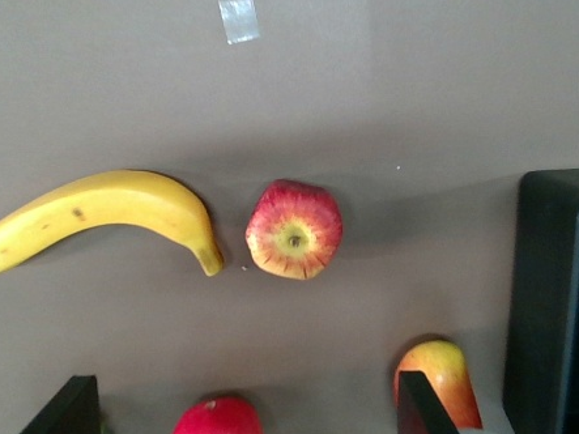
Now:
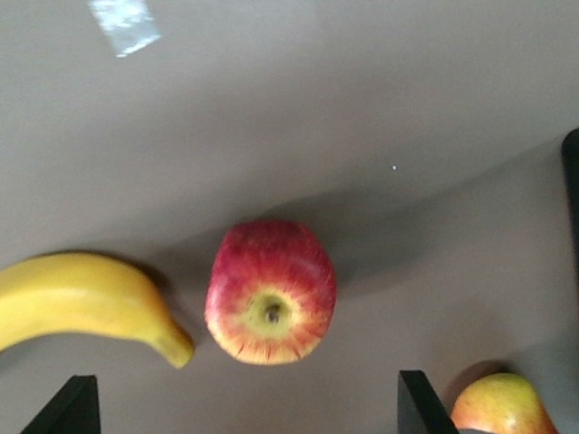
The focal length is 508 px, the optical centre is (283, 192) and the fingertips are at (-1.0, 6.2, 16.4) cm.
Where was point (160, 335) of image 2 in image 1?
[203, 246]
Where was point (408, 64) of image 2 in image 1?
[425, 97]
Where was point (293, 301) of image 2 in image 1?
[312, 234]
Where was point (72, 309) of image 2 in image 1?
[148, 210]
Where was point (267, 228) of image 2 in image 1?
[301, 185]
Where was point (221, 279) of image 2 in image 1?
[267, 206]
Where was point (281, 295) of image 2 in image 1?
[304, 228]
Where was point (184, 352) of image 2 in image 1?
[217, 263]
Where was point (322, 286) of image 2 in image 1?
[333, 228]
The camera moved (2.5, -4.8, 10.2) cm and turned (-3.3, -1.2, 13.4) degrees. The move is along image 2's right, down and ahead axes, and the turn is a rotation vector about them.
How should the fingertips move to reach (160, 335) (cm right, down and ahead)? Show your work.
Same point in image 1: (203, 246)
Lens distortion: small
Corrected for the turn = (203, 246) rotated by (3.3, 1.2, -13.4) degrees = (225, 232)
Parallax in y = 232 - 335 = -103 px
Pixels from centre = 232 - 192 = 40 px
Depth = (focal length * move down - pixels from centre * move ahead) / parallax = (508 * (-4.8) - 40 * 10.2) / (-103) = (-2438.4 - 408) / (-103) = -2846.4 / (-103) = 27.6 cm
Right of the camera = (x - centre x) * depth / focal length = (160 - 283) * 27.6 / 508 = -6.7 cm
Down from the camera = (y - centre y) * depth / focal length = (335 - 192) * 27.6 / 508 = 7.8 cm
From the fingertips = (right, down, depth) - fingertips = (-6.7, 7.8, 27.6) - (-1.0, 6.2, 16.4) = (-5.7, 1.6, 11.2) cm
Between the fingers? no
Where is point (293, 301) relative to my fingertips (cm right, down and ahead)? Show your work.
Same point in image 1: (312, 234)
Lens distortion: small
Corrected for the turn = (312, 234) rotated by (3.3, 1.2, -13.4) degrees = (328, 196)
Parallax in y = 196 - 301 = -105 px
Pixels from centre = 196 - 192 = 4 px
Depth = (focal length * move down - pixels from centre * move ahead) / parallax = (508 * (-4.8) - 4 * 10.2) / (-105) = (-2438.4 - 40.8) / (-105) = -2479.2 / (-105) = 23.6 cm
Right of the camera = (x - centre x) * depth / focal length = (293 - 283) * 23.6 / 508 = 0.5 cm
Down from the camera = (y - centre y) * depth / focal length = (301 - 192) * 23.6 / 508 = 5.1 cm
From the fingertips = (right, down, depth) - fingertips = (0.5, 5.1, 23.6) - (-1.0, 6.2, 16.4) = (1.5, -1.1, 7.2) cm
Between the fingers? no
